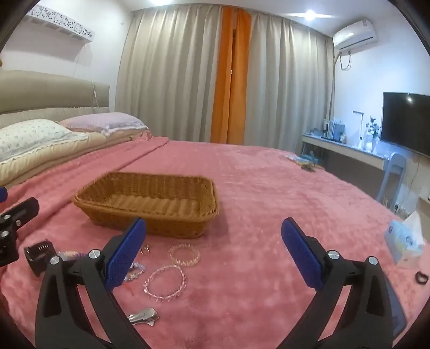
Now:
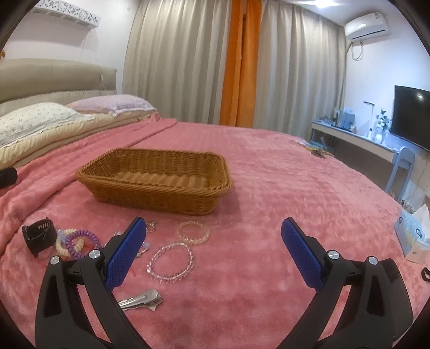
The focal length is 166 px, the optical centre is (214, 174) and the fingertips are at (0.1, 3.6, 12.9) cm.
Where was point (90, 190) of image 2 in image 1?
[86, 213]
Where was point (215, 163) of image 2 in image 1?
[204, 187]
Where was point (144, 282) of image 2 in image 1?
[142, 301]
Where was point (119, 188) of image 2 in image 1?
[114, 214]
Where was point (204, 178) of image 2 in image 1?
[195, 201]
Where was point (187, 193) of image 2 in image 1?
[178, 220]
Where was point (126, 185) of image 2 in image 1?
[121, 211]
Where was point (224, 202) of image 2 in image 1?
[214, 225]
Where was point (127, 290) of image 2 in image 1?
[127, 308]
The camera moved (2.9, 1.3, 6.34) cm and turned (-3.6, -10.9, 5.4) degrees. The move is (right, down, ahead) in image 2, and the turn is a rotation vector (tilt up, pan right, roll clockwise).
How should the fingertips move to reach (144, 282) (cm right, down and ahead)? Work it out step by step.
Same point in image 1: (142, 301)
Lens distortion: large, but it has little effect on this depth
Without the rotation = (142, 301) rotated by (3.6, 10.9, -5.4) degrees = (190, 283)
Disparity in x = 190 - 144 = 46 px
Pixels from centre = 190 - 214 = -24 px
Depth = (focal length * move right - pixels from centre * move ahead) / disparity = (166 * 2.9 - (-24) * 6.34) / 46 = (481.4 - (-152.16)) / 46 = 633.56 / 46 = 13.8 cm
Right of the camera: about -7.4 cm
Down from the camera: about 11.5 cm
Offset = (right, down, depth) - fingertips = (-7.4, 11.5, 13.8) - (0.1, 3.6, 12.9) = (-7.5, 7.9, 0.9) cm
Would the fingertips close on that exact spot? no
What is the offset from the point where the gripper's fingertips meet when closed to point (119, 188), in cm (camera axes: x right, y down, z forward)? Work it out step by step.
Same point in image 1: (114, 214)
Lens distortion: large, but it has little effect on this depth
Without the rotation = (114, 214) rotated by (3.6, 10.9, -5.4) degrees = (157, 207)
Disparity in x = 157 - 119 = 38 px
Pixels from centre = 157 - 214 = -57 px
Depth = (focal length * move right - pixels from centre * move ahead) / disparity = (166 * 2.9 - (-57) * 6.34) / 38 = (481.4 - (-361.38)) / 38 = 842.78 / 38 = 22.2 cm
Right of the camera: about -14.5 cm
Down from the camera: about 2.2 cm
Offset = (right, down, depth) - fingertips = (-14.5, 2.2, 22.2) - (0.1, 3.6, 12.9) = (-14.6, -1.4, 9.3) cm
Would the fingertips close on that exact spot? no
